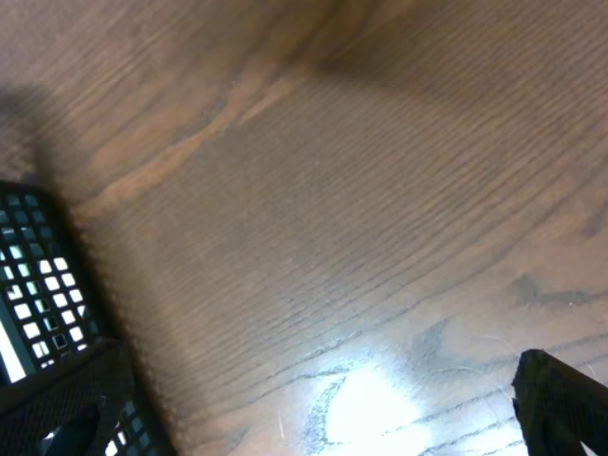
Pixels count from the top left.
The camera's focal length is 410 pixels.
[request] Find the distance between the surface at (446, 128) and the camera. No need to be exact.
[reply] 25 centimeters
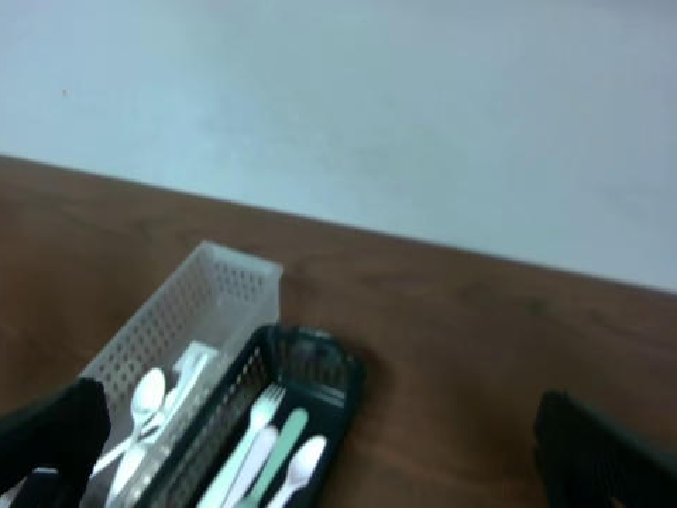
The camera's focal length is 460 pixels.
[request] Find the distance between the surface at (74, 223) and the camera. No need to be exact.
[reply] 76 centimeters
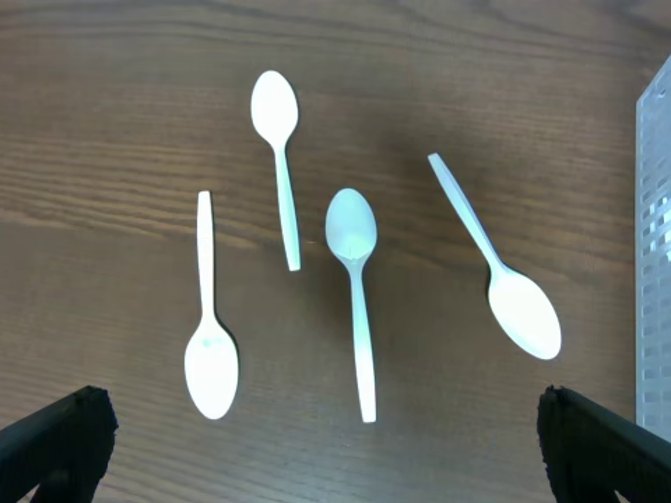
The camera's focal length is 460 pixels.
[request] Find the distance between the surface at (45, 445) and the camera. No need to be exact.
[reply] 7 centimeters
